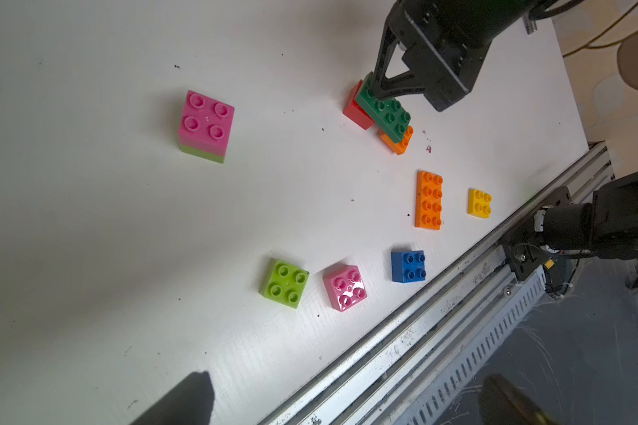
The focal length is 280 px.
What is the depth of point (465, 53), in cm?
18.7
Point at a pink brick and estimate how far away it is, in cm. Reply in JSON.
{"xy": [205, 124], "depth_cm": 19.6}
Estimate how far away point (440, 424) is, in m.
0.317
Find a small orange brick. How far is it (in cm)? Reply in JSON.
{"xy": [428, 181], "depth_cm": 32.6}
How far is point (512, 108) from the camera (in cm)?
42.7
